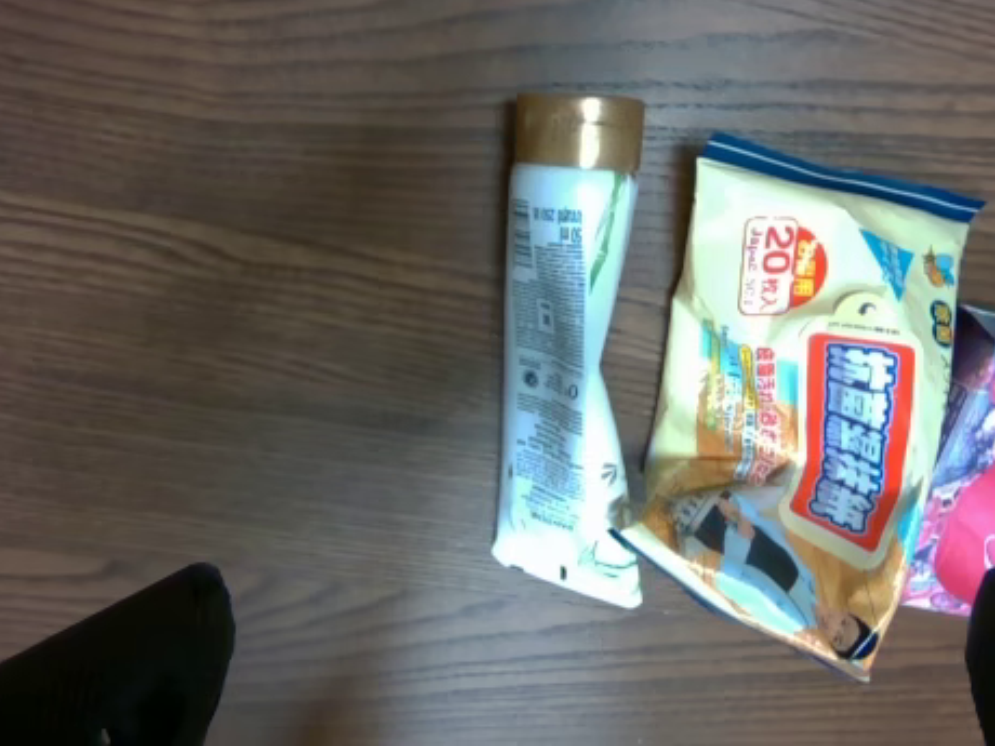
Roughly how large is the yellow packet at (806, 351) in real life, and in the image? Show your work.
Real size ≈ 18.6 cm
Opposite edges: (751, 625), (844, 171)
Size in pixels = √((844 - 751)² + (625 - 171)²) = 463 px
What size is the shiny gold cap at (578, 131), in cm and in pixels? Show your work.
Real size ≈ 4.6 cm
Opposite edges: (515, 127), (640, 136)
Size in pixels = √((640 - 515)² + (136 - 127)²) = 125 px
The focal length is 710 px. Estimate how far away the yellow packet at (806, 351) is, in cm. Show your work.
Depth = focal length × real size / size in pixels = 710 × 18.6 / 463 = 28.5 cm
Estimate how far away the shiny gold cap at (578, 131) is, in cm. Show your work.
Depth = focal length × real size / size in pixels = 710 × 4.6 / 125 = 26.1 cm
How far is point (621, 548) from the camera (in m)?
0.293
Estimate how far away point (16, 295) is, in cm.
28.7
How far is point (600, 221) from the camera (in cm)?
25.0
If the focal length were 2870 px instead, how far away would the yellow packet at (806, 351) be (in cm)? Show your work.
Depth = focal length × real size / size in pixels = 2870 × 18.6 / 463 = 115.3 cm
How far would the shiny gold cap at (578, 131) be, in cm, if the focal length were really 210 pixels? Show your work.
Depth = focal length × real size / size in pixels = 210 × 4.6 / 125 = 7.7 cm
